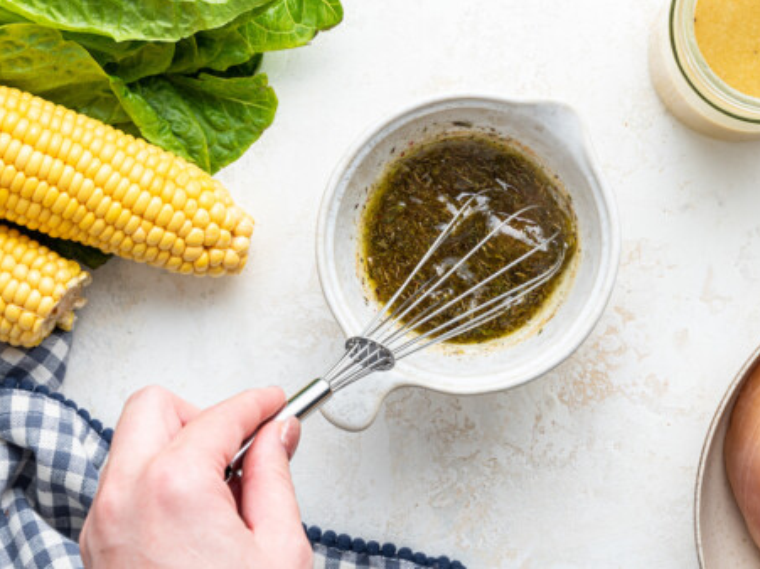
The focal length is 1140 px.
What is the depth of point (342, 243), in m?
0.488
